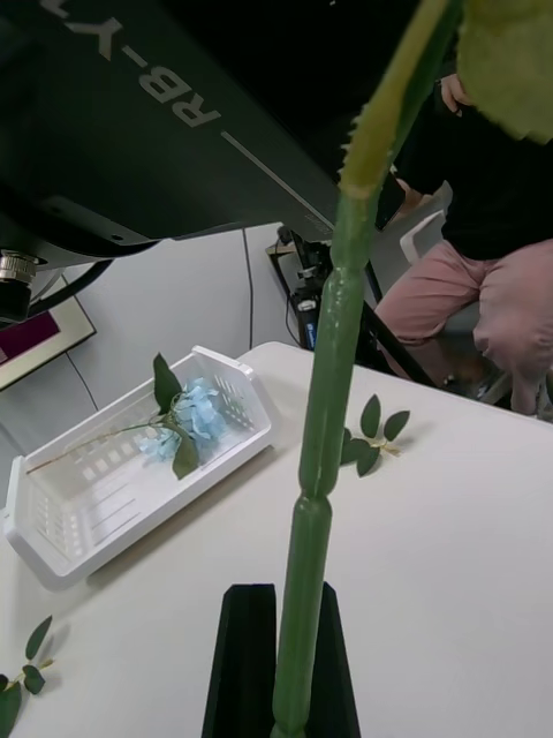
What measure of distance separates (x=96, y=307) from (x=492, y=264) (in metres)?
1.872

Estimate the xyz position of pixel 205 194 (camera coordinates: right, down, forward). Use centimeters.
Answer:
(-1.5, -4.2, 10.7)

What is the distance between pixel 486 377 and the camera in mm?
1558

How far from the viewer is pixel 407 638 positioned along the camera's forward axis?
348 mm

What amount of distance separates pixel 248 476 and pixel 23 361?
74.08 inches

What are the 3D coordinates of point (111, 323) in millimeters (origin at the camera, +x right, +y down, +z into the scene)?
(-845, -250, 2398)

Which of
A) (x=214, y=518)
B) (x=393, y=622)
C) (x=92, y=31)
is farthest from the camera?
(x=214, y=518)

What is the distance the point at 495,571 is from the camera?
1.192ft

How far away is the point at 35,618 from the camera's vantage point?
0.561m

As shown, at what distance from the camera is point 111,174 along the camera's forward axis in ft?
0.335

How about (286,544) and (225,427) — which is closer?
(286,544)

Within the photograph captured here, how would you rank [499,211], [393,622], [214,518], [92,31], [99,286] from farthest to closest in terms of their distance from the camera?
[99,286], [499,211], [214,518], [393,622], [92,31]

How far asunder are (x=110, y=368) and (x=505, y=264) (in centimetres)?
196.0

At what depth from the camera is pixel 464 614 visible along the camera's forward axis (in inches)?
13.61

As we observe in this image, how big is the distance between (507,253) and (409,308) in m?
0.303

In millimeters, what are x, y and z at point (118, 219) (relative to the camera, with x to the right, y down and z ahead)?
(-41, -41, 123)

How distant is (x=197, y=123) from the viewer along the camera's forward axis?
0.084 metres

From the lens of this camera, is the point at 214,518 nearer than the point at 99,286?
Yes

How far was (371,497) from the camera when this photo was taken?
494 mm

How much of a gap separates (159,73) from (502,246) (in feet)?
4.482

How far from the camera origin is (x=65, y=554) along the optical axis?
0.610 metres

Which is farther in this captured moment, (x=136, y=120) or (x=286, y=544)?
(x=286, y=544)

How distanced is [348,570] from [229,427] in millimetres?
381
